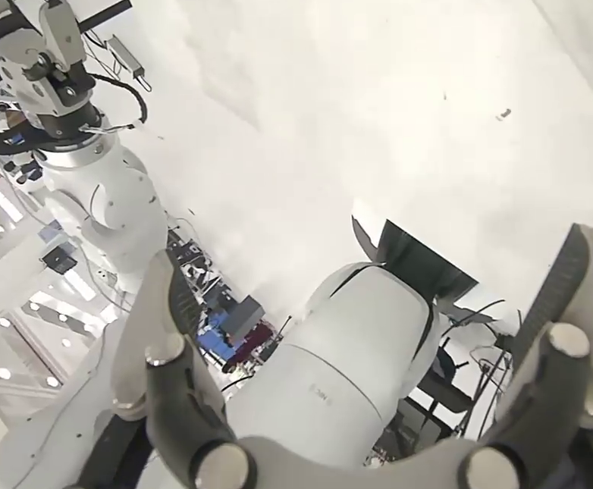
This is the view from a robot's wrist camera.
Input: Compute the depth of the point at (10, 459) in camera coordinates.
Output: About 47.4 centimetres from the camera.
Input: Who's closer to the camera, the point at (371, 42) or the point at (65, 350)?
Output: The point at (371, 42) is closer.
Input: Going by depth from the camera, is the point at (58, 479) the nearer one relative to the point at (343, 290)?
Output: Yes
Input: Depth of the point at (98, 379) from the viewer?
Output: 52.9 centimetres, roughly.
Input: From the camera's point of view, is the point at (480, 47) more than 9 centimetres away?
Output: Yes
